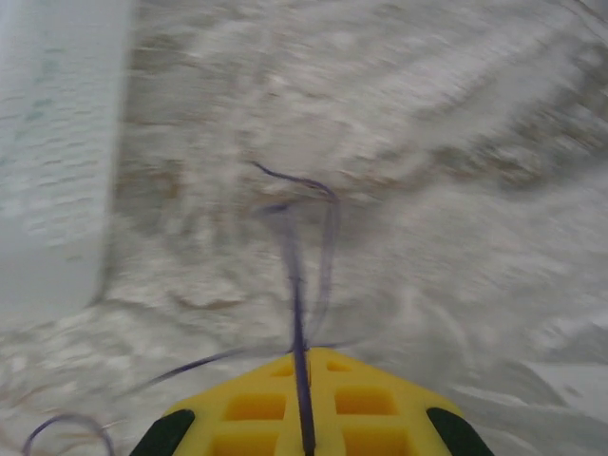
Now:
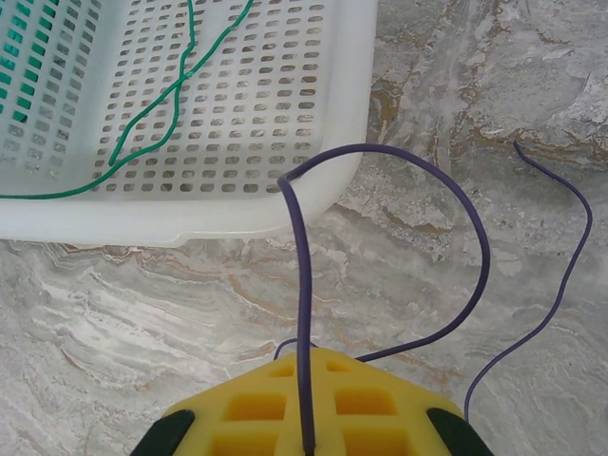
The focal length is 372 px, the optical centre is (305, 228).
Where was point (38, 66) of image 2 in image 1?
out of view
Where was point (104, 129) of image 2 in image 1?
out of view
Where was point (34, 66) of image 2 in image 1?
out of view
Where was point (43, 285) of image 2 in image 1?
out of view
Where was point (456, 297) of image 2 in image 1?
hidden
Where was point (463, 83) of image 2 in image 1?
[241, 147]
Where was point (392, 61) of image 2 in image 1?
[175, 141]
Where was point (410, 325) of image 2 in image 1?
hidden
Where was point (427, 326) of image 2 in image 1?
hidden
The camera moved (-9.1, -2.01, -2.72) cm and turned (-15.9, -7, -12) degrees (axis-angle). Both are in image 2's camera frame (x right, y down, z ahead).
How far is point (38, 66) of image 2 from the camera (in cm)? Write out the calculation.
Same point in image 1: out of view, so can't triangulate
Depth by eye: about 25.7 cm
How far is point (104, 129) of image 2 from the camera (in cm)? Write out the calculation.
Same point in image 1: out of view, so can't triangulate
Depth by eye: about 28.5 cm
